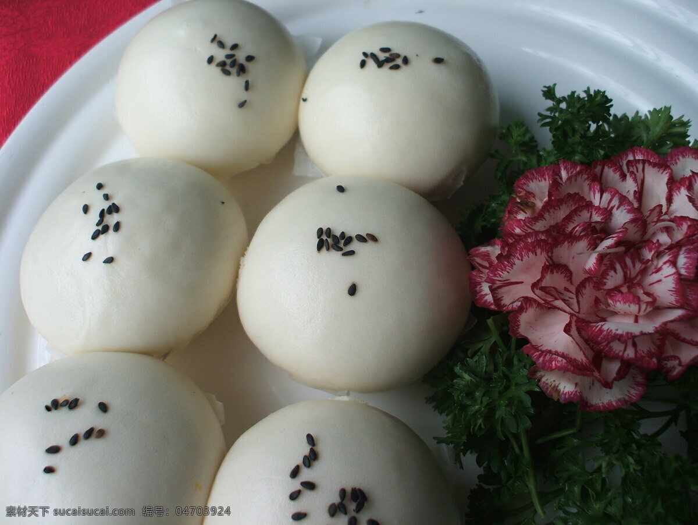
> Guess how far the carnation petal at (591, 389) is from the lens.
Options: 34.0 cm | 18.6 cm
18.6 cm
> Any idea how wide the smooth bun dough at (380, 275) is?
Options: 11.7 cm | 6.2 cm
6.2 cm
> How far is the smooth bun dough at (380, 275) away from the carnation petal at (591, 389)?
Options: 2.9 cm | 0.7 cm | 1.4 cm | 6.0 cm
6.0 cm
> Where along the depth axis is the smooth bun dough at (380, 275), counting from the camera?
Options: 13.1 cm | 20.8 cm | 8.2 cm
20.8 cm
